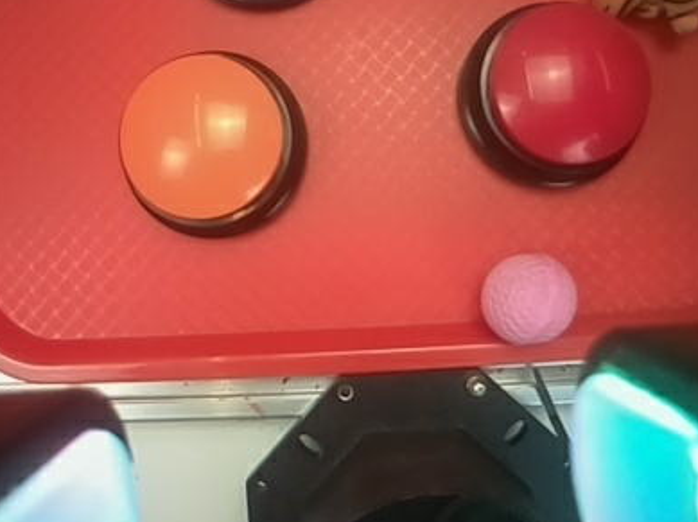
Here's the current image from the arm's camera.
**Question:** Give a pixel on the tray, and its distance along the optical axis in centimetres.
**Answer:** 357,314, 28.9 centimetres

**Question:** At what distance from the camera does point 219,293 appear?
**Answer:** Approx. 28.8 centimetres.

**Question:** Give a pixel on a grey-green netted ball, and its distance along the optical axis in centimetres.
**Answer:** Grey-green netted ball not found.

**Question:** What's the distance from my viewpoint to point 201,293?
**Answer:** Approx. 28.8 centimetres.

